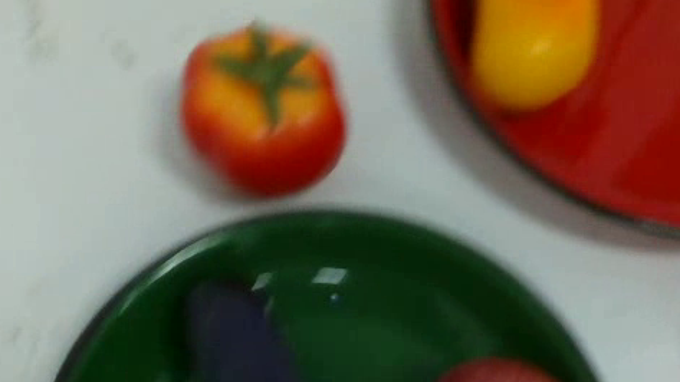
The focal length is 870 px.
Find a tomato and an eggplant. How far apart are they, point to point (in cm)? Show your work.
Tomato: at (262, 106), depth ≈ 35.6 cm
Eggplant: at (243, 362), depth ≈ 32.5 cm
Difference in the image plane ≈ 10.3 cm
Depth difference = 35.6 - 32.5 = 3.1 cm
Total distance = √(difference in the image plane² + depth difference²) = √(10.3² + 3.1²) = 10.8 cm
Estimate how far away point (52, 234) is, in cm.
38.2
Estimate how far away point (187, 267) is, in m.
0.35
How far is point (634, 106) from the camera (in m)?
0.43
